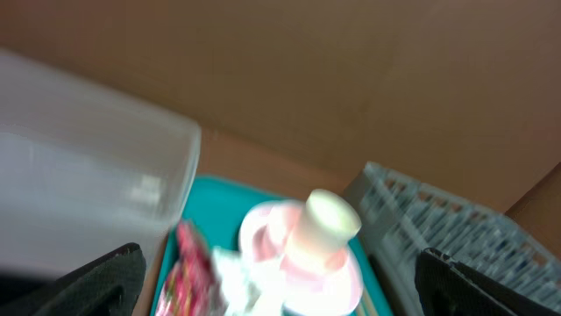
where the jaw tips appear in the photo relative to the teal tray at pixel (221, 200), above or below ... below
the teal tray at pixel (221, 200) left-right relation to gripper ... left
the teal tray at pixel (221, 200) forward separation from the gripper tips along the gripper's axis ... 0.29 m
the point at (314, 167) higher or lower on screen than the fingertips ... higher
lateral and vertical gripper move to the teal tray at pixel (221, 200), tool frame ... left 0.09 m / down 0.17 m
